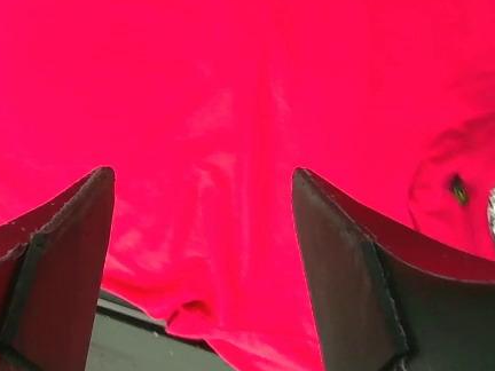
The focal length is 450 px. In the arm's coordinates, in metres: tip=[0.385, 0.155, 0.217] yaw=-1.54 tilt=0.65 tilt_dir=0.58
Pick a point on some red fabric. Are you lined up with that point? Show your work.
Red fabric: pixel (205, 17)
Going straight down, the gripper lands at: (307, 62)
Offset right in the picture ≈ -0.079 m
Offset up in the picture ≈ 0.029 m
Picture right, in the arm's axes = (cos(yaw), sin(yaw)) = (cos(-1.54), sin(-1.54)) = (0.031, -1.000)
Picture up, in the arm's axes = (-sin(yaw), cos(yaw)) = (1.000, 0.031)
Move = offset right × picture right + offset up × picture up = -0.079 × (0.031, -1.000) + 0.029 × (1.000, 0.031) = (0.027, 0.080) m
Target = tip + move = (0.385, 0.155) + (0.027, 0.080) = (0.412, 0.235) m
Distance to move = √(0.027² + 0.080²) = 0.084 m
Lined up (within 0.02 m)? 0.084 ≥ 0.02, so no
